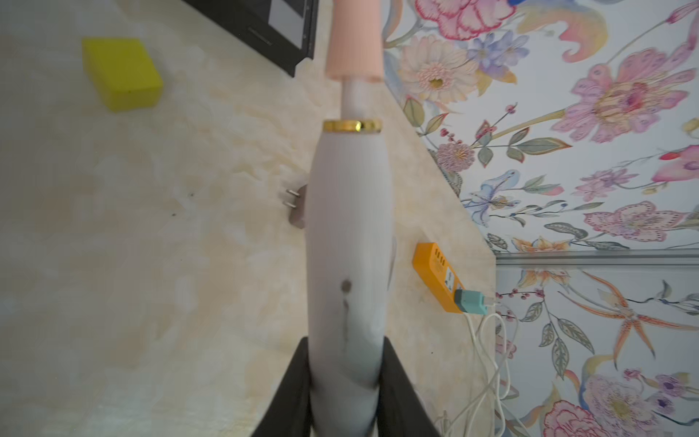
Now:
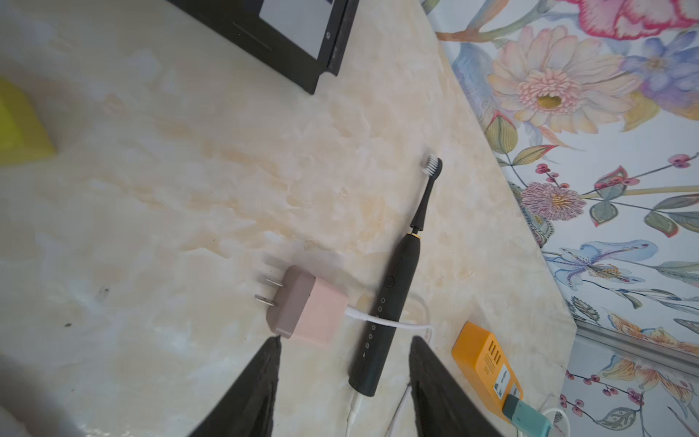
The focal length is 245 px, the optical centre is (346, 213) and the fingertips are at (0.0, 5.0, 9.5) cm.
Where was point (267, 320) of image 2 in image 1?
[291, 222]
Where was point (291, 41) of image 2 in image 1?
[286, 39]
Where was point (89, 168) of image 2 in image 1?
[174, 114]
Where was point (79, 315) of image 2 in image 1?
[179, 209]
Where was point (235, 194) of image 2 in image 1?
[258, 138]
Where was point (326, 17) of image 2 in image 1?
[301, 25]
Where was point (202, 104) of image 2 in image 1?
[231, 79]
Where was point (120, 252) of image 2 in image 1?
[197, 170]
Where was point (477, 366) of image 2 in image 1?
[430, 266]
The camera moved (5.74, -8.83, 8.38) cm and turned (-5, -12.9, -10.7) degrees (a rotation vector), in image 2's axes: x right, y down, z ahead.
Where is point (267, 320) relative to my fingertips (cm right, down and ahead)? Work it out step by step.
Same point in image 1: (291, 222)
Lens distortion: small
Corrected for the turn = (291, 222) rotated by (5, 12.9, 10.7) degrees = (348, 196)
Parallax in y = 196 - 320 = -124 px
Pixels from centre = 196 - 213 = -17 px
Depth = (focal length · move down - pixels from centre · move ahead) / parallax = (245 · (-8.83) - (-17) · 8.38) / (-124) = (-2163.35 - (-142.46)) / (-124) = -2020.89 / (-124) = 16.3 cm
Right of the camera ≈ -5.2 cm
Down from the camera ≈ 6.7 cm
Offset = (right, down, depth) - fingertips = (-5.2, 6.7, 16.3) - (0.0, 5.0, 9.5) = (-5.2, 1.7, 6.8) cm
If I closed now, would that point be between the fingertips? no
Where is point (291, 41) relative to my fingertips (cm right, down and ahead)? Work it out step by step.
Same point in image 1: (286, 39)
Lens distortion: small
Corrected for the turn = (286, 39) rotated by (5, 12.9, 10.7) degrees = (377, 4)
Parallax in x = 377 - 291 = 86 px
Pixels from centre = 377 - 346 = 31 px
Depth = (focal length · move right - pixels from centre · move ahead) / parallax = (245 · 5.74 - 31 · 8.38) / 86 = (1406.3 - 259.78) / 86 = 1146.52 / 86 = 13.3 cm
Right of the camera ≈ -3.0 cm
Down from the camera ≈ -8.7 cm
Offset = (right, down, depth) - fingertips = (-3.0, -8.7, 13.3) - (0.0, 5.0, 9.5) = (-3.0, -13.7, 3.8) cm
If I closed now, would that point be between the fingertips? no
